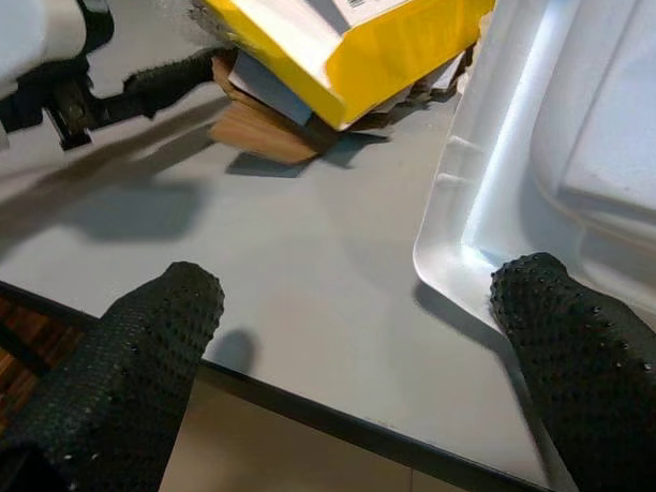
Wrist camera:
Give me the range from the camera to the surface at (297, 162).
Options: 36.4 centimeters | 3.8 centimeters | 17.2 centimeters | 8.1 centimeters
17.2 centimeters
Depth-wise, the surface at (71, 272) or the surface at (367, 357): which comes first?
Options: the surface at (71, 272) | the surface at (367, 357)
the surface at (367, 357)
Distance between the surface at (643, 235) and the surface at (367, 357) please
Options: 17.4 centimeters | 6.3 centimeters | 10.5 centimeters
6.3 centimeters
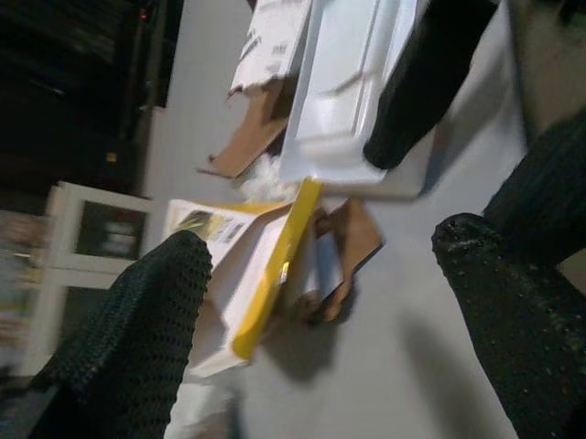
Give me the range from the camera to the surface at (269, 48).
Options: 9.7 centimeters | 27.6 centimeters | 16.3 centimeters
27.6 centimeters
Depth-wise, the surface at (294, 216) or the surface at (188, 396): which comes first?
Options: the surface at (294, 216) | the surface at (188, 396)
the surface at (294, 216)
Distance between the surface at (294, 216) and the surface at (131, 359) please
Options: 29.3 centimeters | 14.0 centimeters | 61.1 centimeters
14.0 centimeters
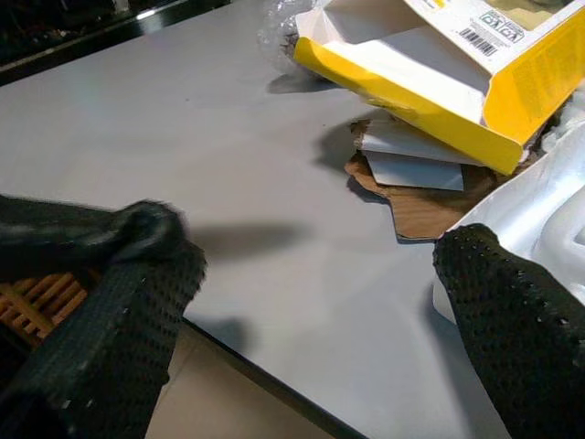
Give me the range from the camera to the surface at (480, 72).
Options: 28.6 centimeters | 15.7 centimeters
15.7 centimeters
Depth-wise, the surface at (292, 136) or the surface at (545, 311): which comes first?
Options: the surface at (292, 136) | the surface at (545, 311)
the surface at (545, 311)
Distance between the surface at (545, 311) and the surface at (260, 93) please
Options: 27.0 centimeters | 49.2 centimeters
27.0 centimeters
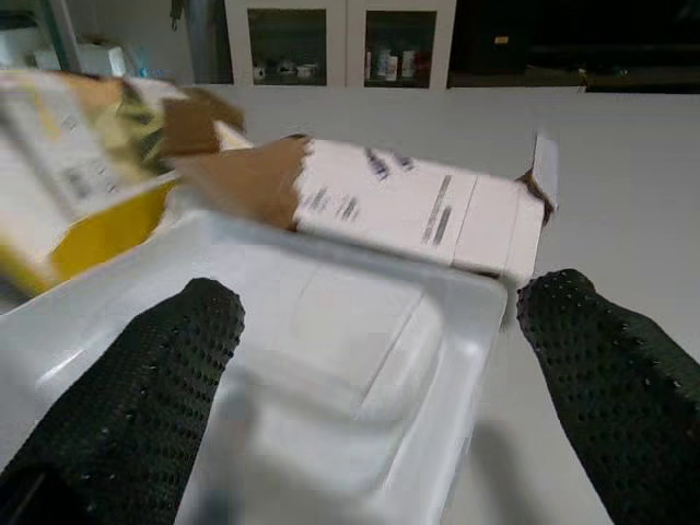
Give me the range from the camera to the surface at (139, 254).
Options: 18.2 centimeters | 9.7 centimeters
18.2 centimeters
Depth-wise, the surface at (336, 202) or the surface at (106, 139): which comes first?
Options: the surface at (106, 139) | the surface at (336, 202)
the surface at (336, 202)
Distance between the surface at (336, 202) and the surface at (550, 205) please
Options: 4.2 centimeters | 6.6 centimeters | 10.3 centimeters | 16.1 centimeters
10.3 centimeters
